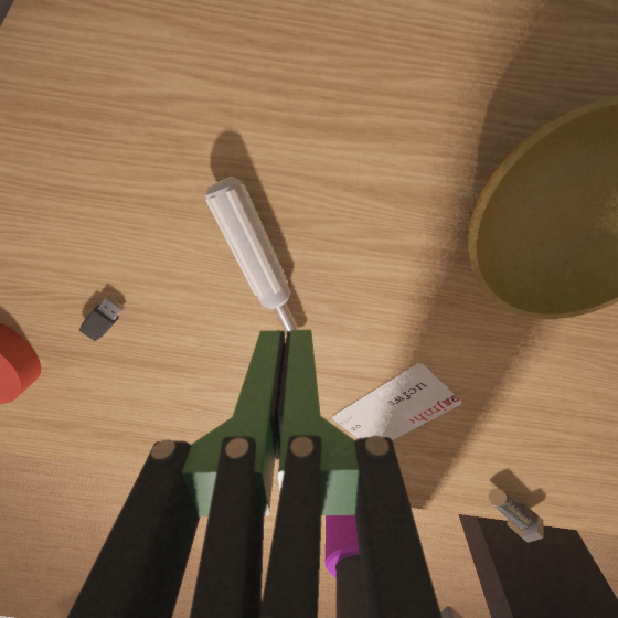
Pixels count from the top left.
From this vantage point, how far off is pixel (231, 295)? Reply in plain English.

That's 21 cm.

Is the separation between the bowl at pixel (553, 219) and the camera under 7 cm? (yes/no)

No

Depth check: which is nearer the camera, the plug at pixel (102, 319) or the card at pixel (398, 405)? Reply in plain English.

The nearer one is the plug.

The screwdriver at pixel (251, 246) is how far from the camera? Reply in plain English.

Around 17 cm.

Which would the camera see as farther away: pixel (265, 45) or the bolt at pixel (519, 517)? Reply in plain English.

The bolt at pixel (519, 517) is further away.

Estimate the distance between the camera and pixel (106, 486). Reply in plain English.

I'd say 189 cm.

Compute the depth of pixel (473, 467) in camera coordinates. Reply in plain English.

The camera is 28 cm from pixel (473, 467).

Checking: how far is pixel (617, 515) from my camera right now? Reply in plain English.

Its depth is about 31 cm.

